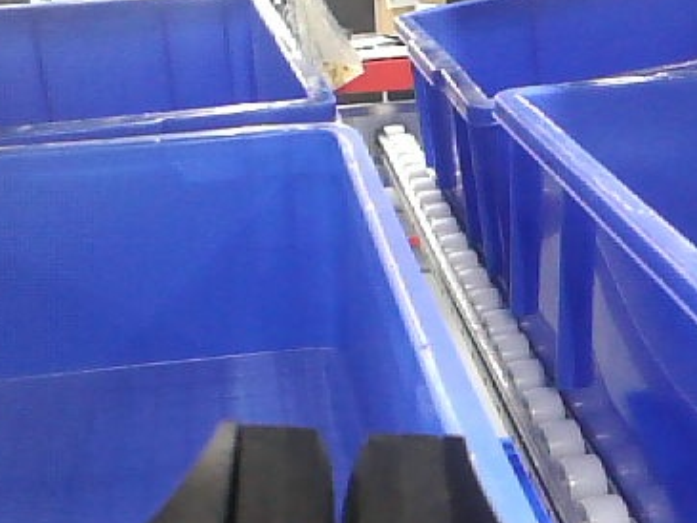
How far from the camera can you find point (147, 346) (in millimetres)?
622

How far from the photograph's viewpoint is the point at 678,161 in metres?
0.67

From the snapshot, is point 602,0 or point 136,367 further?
point 602,0

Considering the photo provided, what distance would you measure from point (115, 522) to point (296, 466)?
1.374 feet

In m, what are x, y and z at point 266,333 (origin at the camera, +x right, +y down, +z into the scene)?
(-0.055, 0.048, 0.629)

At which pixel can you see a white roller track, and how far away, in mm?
[568, 443], 557 mm

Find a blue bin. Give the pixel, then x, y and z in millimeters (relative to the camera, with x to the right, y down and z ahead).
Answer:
(50, 424), at (-183, 100, 573)

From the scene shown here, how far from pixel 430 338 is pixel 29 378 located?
0.36 m

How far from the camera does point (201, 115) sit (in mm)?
607

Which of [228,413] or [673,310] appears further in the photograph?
[228,413]

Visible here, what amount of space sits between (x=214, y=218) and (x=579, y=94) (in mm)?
256

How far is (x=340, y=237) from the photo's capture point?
57.9 centimetres

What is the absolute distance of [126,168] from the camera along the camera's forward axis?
1.895 feet

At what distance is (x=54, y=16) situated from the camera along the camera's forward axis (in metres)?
1.02

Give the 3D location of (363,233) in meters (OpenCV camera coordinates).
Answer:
(0.008, -0.014, 0.477)

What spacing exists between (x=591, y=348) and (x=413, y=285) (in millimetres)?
183

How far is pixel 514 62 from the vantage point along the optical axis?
39.14 inches

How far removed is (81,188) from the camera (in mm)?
578

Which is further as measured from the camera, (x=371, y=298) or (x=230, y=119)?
(x=230, y=119)
